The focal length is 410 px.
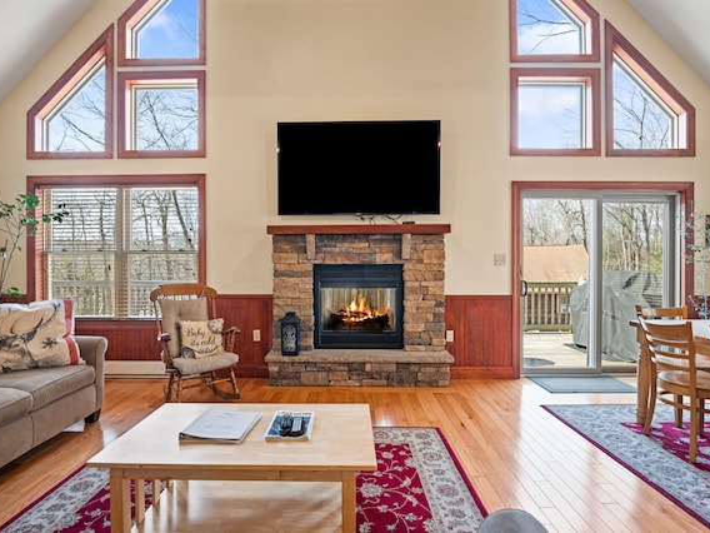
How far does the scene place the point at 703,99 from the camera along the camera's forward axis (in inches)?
175

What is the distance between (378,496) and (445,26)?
4430 mm

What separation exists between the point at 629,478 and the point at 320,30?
15.2 feet

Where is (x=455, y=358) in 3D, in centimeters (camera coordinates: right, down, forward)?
(107, 98, 438)

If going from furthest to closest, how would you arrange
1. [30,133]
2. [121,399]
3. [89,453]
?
[30,133] → [121,399] → [89,453]

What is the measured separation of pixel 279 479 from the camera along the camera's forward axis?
160 cm

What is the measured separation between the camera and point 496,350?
14.5 ft

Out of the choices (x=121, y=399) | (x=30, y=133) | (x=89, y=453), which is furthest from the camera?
(x=30, y=133)

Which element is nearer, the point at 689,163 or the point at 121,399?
the point at 121,399

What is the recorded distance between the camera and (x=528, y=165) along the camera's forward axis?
4405 mm

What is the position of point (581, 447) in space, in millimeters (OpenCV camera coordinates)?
(1526, 1218, 2790)

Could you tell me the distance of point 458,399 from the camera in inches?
146

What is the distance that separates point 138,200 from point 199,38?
1.88 m

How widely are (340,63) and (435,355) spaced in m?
3.21

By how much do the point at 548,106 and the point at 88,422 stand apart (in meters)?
5.30

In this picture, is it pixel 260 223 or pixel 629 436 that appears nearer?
pixel 629 436

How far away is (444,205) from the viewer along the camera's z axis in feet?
14.3

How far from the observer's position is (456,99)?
4369mm

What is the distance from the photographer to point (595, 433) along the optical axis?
2.99 metres

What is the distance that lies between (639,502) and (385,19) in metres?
4.56

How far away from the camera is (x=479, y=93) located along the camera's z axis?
14.3 feet

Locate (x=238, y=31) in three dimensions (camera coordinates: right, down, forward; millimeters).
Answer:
(-1261, -2518, 4330)
